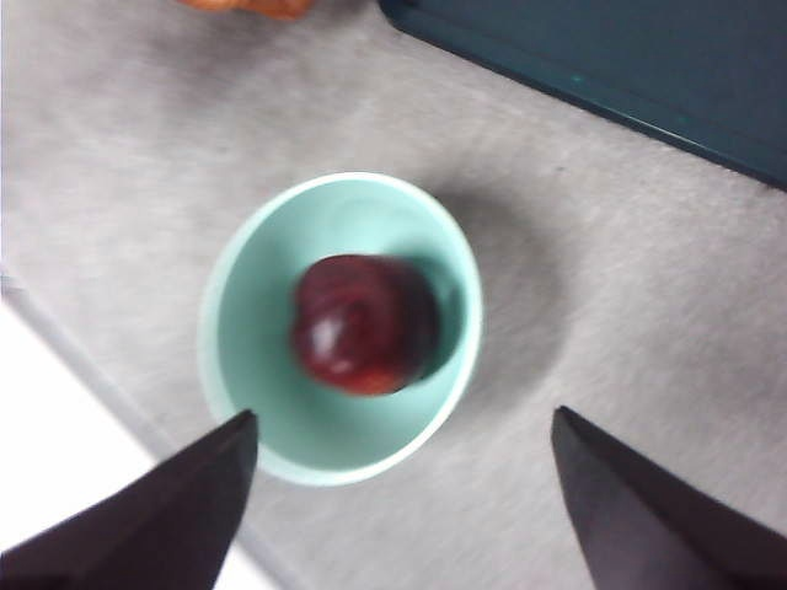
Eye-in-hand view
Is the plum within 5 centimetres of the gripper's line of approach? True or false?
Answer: true
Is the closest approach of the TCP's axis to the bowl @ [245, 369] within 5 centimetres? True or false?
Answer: false
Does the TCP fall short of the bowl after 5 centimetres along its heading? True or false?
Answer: true
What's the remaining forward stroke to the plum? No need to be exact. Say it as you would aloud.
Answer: nine centimetres
